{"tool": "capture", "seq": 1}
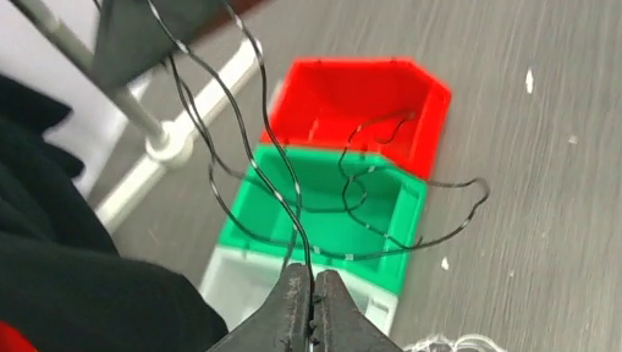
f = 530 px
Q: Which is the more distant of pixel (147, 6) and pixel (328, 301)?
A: pixel (147, 6)
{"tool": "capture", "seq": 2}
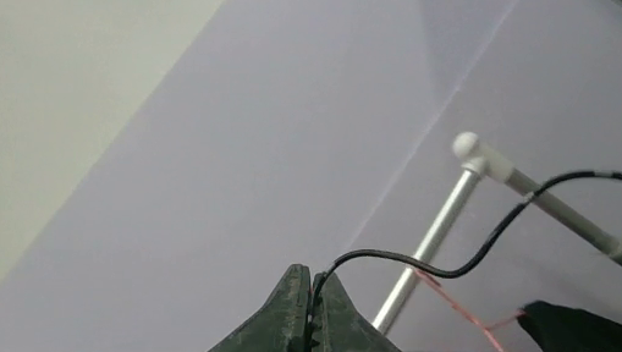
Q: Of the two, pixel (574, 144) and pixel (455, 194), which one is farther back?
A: pixel (574, 144)
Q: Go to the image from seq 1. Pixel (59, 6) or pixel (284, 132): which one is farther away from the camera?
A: pixel (59, 6)
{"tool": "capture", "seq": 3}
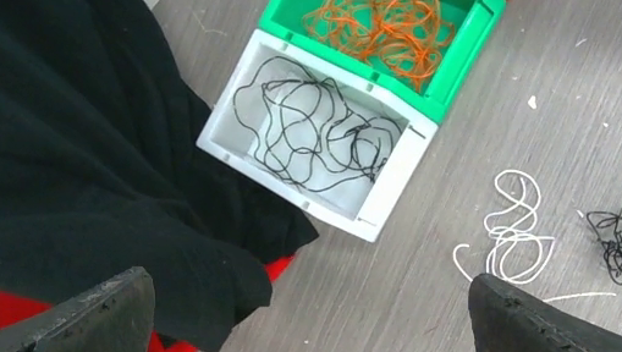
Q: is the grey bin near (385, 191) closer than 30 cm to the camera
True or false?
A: false
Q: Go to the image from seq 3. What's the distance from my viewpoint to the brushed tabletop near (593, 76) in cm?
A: 46.0
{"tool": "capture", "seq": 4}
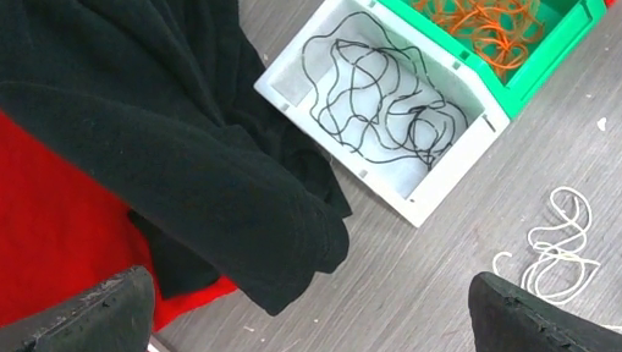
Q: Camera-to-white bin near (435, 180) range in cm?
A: 44.3
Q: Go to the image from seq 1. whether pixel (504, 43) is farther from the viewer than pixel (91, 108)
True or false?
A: false
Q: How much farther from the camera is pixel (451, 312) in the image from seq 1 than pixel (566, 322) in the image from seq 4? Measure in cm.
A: 39.5
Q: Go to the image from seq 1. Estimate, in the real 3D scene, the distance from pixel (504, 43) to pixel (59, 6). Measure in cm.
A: 57.2
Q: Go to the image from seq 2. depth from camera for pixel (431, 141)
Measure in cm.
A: 79.3
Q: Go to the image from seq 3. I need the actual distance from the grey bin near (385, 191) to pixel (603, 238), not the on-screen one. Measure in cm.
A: 18.8
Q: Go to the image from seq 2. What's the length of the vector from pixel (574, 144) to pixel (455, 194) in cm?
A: 38.2
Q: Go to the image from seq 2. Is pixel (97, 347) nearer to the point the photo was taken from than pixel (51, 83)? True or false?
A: true
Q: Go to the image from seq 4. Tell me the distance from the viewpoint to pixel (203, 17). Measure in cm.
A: 49.2
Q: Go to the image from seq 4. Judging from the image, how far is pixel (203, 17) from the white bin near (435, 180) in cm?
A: 25.5
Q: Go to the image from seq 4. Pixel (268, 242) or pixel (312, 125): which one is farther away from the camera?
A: pixel (312, 125)
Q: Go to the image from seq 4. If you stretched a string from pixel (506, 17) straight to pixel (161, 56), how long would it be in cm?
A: 36.6
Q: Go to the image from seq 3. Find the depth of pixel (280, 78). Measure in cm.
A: 51.1
